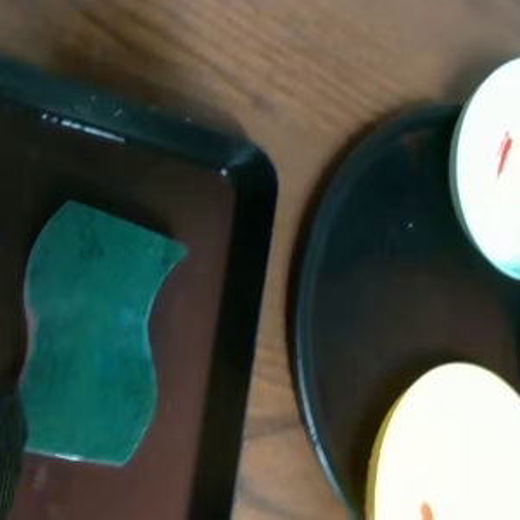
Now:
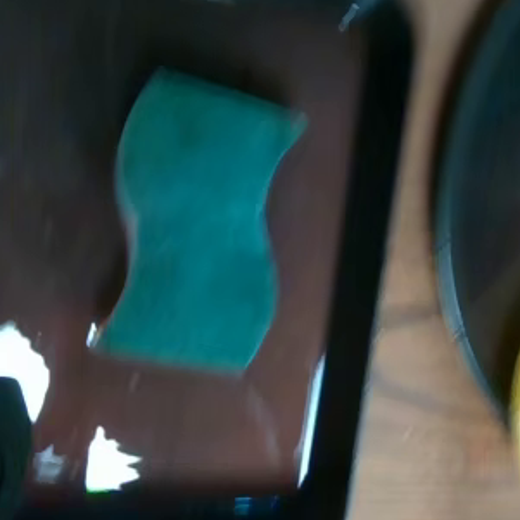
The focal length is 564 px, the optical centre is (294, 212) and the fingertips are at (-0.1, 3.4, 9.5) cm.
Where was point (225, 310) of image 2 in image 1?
[111, 405]
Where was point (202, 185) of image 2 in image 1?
[98, 293]
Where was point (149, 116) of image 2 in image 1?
[57, 235]
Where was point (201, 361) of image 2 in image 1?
[86, 454]
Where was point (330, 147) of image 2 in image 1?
[205, 276]
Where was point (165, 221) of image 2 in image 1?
[62, 323]
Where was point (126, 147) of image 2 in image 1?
[34, 261]
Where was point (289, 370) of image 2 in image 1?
[164, 474]
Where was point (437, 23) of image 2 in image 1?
[290, 184]
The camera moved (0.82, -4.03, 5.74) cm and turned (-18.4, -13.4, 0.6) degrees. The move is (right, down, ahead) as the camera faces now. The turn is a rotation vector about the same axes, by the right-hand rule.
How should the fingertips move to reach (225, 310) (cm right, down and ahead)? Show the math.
In image 1: (111, 405)
Lens distortion: small
Corrected for the turn = (111, 405) rotated by (18.4, 13.4, -0.6) degrees = (256, 213)
Parallax in y = 213 - 310 = -97 px
Pixels from centre = 213 - 212 = 1 px
Depth = (focal length * move down - pixels from centre * move ahead) / parallax = (564 * (-4.03) - 1 * 5.74) / (-97) = (-2272.92 - 5.74) / (-97) = -2278.66 / (-97) = 23.5 cm
Right of the camera = (x - centre x) * depth / focal length = (225 - 294) * 23.5 / 564 = -2.9 cm
Down from the camera = (y - centre y) * depth / focal length = (310 - 212) * 23.5 / 564 = 4.1 cm
Offset = (right, down, depth) - fingertips = (-2.9, 4.1, 23.5) - (-0.1, 3.4, 9.5) = (-2.8, 0.7, 14.0) cm
Between the fingers? no
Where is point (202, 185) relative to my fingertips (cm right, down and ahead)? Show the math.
In image 1: (98, 293)
Lens distortion: small
Corrected for the turn = (98, 293) rotated by (18.4, 13.4, -0.6) degrees = (237, 111)
Parallax in y = 111 - 185 = -74 px
Pixels from centre = 111 - 212 = -101 px
Depth = (focal length * move down - pixels from centre * move ahead) / parallax = (564 * (-4.03) - (-101) * 5.74) / (-74) = (-2272.92 - (-579.74)) / (-74) = -1693.18 / (-74) = 22.9 cm
Right of the camera = (x - centre x) * depth / focal length = (202 - 294) * 22.9 / 564 = -3.7 cm
Down from the camera = (y - centre y) * depth / focal length = (185 - 212) * 22.9 / 564 = -1.1 cm
Offset = (right, down, depth) - fingertips = (-3.7, -1.1, 22.9) - (-0.1, 3.4, 9.5) = (-3.6, -4.5, 13.4) cm
Between the fingers? no
